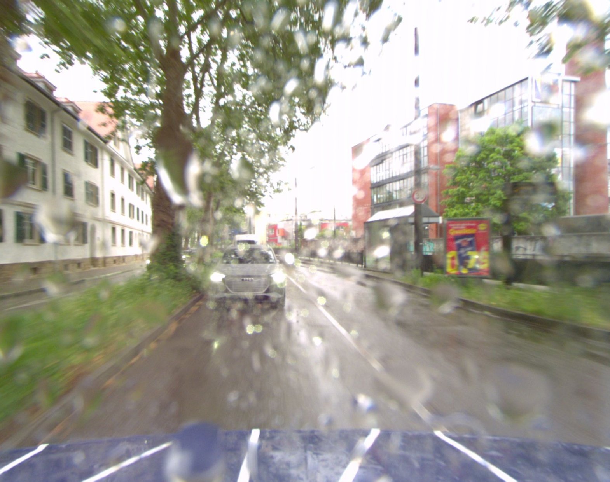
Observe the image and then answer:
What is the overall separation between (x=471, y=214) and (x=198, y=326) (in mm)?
32829

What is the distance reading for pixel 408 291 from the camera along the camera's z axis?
44.2ft

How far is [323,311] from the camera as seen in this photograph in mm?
9191

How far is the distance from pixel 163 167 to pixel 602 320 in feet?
35.5

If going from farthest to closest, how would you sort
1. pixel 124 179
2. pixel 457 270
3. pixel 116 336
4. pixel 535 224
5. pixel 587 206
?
pixel 587 206 > pixel 535 224 > pixel 124 179 > pixel 457 270 > pixel 116 336

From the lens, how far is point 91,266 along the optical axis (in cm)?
2348

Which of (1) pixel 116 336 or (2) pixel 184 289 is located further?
(2) pixel 184 289

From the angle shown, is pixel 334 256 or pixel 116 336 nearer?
pixel 116 336

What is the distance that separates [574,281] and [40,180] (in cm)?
2334

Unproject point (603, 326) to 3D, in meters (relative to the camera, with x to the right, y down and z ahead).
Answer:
(5.44, 1.60, 7.38)

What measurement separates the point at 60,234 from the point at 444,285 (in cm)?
2030

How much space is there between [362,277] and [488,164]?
919 inches

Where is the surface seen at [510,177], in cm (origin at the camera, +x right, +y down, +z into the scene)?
(1878, -585, 3648)

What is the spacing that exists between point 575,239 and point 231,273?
18.6 m

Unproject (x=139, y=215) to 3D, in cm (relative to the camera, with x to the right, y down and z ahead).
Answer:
(-1995, -310, 4003)

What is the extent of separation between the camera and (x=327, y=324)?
775cm

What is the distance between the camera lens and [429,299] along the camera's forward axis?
1185 centimetres

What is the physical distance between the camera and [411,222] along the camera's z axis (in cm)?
1662

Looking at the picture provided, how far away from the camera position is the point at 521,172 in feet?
111

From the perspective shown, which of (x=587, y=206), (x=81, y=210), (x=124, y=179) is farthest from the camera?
(x=587, y=206)

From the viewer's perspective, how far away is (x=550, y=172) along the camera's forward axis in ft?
109

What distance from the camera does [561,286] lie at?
1020 cm
